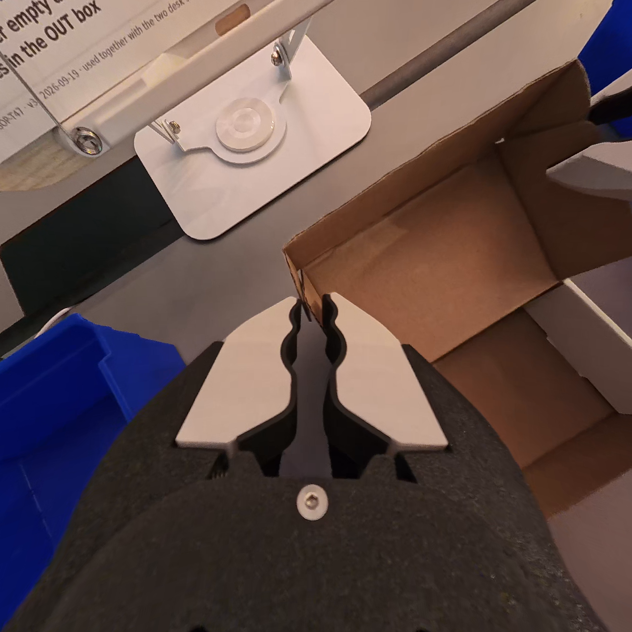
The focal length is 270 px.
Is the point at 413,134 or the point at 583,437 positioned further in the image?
the point at 413,134

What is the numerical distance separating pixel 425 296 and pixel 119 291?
0.292 meters

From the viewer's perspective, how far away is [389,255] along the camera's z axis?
167 millimetres

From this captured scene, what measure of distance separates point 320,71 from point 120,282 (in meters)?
0.307

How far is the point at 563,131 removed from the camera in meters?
0.132

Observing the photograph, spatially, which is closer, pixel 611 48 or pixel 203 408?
pixel 203 408

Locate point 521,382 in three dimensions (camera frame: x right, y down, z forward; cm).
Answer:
(17.2, 5.6, 22.1)

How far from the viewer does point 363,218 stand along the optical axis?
18.6 cm

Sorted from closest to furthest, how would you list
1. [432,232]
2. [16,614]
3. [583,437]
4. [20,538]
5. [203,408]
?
1. [16,614]
2. [203,408]
3. [432,232]
4. [583,437]
5. [20,538]

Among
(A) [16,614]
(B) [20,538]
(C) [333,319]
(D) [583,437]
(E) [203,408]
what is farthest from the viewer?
(B) [20,538]

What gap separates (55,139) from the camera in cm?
13.3

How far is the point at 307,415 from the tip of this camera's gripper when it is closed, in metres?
0.135

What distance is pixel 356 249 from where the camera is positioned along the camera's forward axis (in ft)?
0.546

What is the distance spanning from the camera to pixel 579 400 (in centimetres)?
21.6

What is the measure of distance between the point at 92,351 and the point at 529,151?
0.309m

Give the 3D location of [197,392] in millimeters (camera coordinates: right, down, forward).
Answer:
(-33, 22, 75)

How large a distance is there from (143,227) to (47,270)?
11.5 centimetres

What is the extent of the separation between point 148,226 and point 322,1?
0.792 ft

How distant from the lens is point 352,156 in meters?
0.269

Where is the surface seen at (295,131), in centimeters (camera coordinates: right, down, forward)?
(-2.1, -19.2, 27.5)

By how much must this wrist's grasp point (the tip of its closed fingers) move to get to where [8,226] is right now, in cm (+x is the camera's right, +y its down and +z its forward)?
(-34.7, -9.3, 15.6)

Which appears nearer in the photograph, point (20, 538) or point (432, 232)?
point (432, 232)

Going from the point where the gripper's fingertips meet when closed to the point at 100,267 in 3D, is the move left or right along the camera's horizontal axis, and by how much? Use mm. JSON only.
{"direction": "left", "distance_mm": 227}

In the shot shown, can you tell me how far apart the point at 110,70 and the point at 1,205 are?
0.321m

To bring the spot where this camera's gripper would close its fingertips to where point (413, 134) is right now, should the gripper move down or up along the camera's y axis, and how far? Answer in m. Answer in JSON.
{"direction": "up", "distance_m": 0.173}

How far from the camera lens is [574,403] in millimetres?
216

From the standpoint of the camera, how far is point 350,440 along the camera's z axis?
7.0 cm
